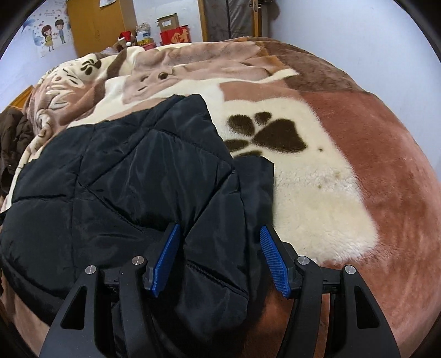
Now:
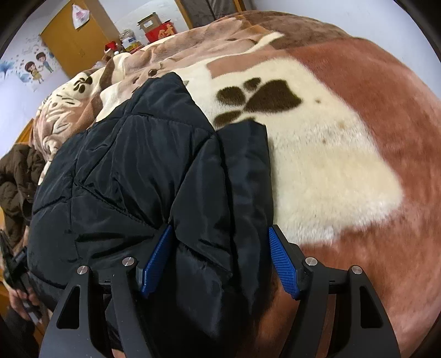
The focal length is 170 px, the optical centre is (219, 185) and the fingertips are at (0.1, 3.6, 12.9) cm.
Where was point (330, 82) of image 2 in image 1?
[334, 133]
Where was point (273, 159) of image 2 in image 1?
[275, 195]
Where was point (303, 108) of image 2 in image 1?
[306, 153]
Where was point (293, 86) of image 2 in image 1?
[300, 130]
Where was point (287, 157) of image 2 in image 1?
[286, 195]
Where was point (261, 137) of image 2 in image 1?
[269, 174]
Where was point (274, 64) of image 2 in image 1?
[285, 103]
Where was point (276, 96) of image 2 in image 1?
[283, 135]
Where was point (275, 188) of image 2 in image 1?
[273, 220]
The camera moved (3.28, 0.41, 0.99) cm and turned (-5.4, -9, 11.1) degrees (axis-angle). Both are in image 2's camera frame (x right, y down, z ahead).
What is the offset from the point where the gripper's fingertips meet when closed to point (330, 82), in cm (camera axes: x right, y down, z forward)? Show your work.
In image 1: (334, 133)
Lens distortion: too large to triangulate
Depth by eye ≈ 14.2 cm
Right of the camera ≈ 13.2 cm
Down from the camera ≈ -12.2 cm
From the fingertips = (right, down, depth) - fingertips = (13.2, -12.2, 14.2) - (0.1, 3.6, 12.9) = (13.1, -15.8, 1.3) cm
Would closing now pinch that exact spot? no
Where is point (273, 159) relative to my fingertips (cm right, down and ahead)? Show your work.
In image 1: (275, 195)
Lens distortion: small
Without the rotation = (275, 195) rotated by (5.4, 9, -11.1) degrees = (306, 165)
Shift in x = 306 - 273 = 33 px
Pixels from centre = 306 - 219 = 87 px
Depth = (focal length × move right - pixels from centre × move ahead) / shift = (170 × 3.28 - 87 × 0.99) / 33 = (557.6 - 86.13) / 33 = 471.47 / 33 = 14.3 cm
Right of the camera ≈ 4.7 cm
Down from the camera ≈ -2.2 cm
From the fingertips = (right, down, depth) - fingertips = (4.7, -2.2, 14.3) - (0.1, 3.6, 12.9) = (4.6, -5.8, 1.4) cm
Would closing now pinch that exact spot? no
